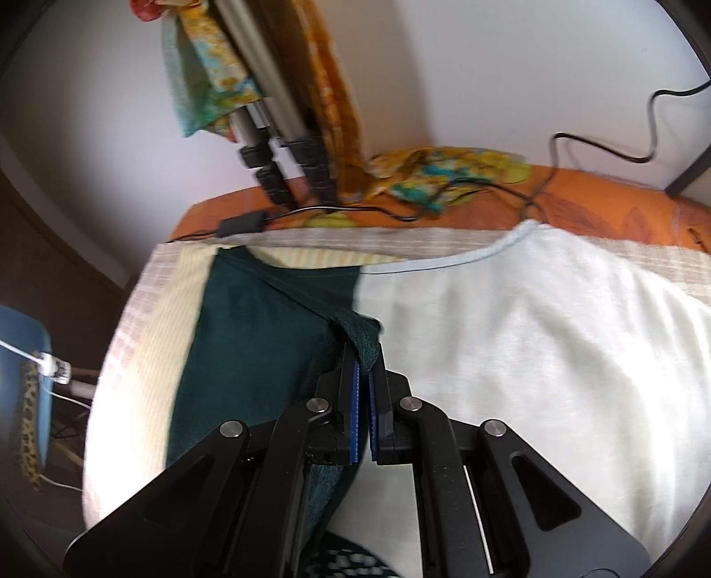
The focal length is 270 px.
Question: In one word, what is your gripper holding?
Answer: Cloth

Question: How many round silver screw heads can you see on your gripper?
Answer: Four

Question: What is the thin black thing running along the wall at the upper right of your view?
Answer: A cable

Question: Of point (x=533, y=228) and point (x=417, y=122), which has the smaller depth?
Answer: Point (x=533, y=228).

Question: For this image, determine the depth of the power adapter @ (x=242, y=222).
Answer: Approximately 26.2 centimeters.

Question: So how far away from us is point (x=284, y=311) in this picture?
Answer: Approximately 17.5 centimeters.

